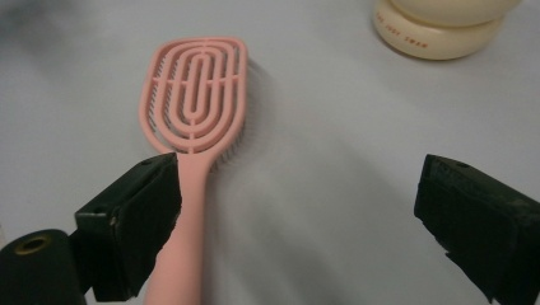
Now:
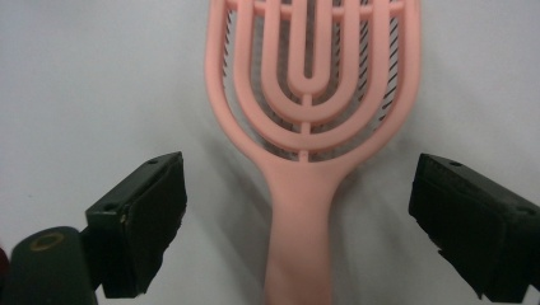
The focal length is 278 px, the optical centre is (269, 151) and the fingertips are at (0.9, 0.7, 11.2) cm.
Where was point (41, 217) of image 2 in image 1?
[38, 220]
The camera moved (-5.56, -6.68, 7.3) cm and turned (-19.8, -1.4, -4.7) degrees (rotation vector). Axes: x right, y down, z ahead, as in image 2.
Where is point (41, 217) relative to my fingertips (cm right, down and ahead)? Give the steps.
Same point in image 1: (38, 220)
Lens distortion: small
Corrected for the turn = (38, 220) rotated by (19.8, 1.4, 4.7) degrees = (51, 104)
Shift in y = 104 - 217 = -113 px
Pixels from centre = 104 - 151 = -47 px
Depth = (focal length * move down - pixels from centre * move ahead) / shift = (278 * (-6.68) - (-47) * 7.3) / (-113) = (-1857.04 - (-343.1)) / (-113) = -1513.94 / (-113) = 13.4 cm
Right of the camera ≈ -11.1 cm
Down from the camera ≈ 3.3 cm
From the fingertips = (right, down, depth) - fingertips = (-11.1, 3.3, 13.4) - (0.9, 0.7, 11.2) = (-12.0, 2.6, 2.2) cm
Between the fingers? no
